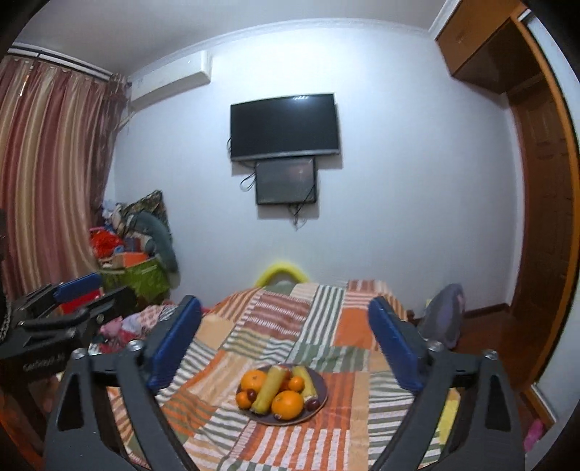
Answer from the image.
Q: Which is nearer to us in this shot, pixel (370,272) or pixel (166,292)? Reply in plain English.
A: Closer: pixel (370,272)
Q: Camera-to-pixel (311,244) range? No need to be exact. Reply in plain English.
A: The depth is 149 cm.
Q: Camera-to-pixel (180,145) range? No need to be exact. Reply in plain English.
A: It's about 154 cm away.
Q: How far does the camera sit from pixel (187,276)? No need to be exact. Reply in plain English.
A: Roughly 170 cm.
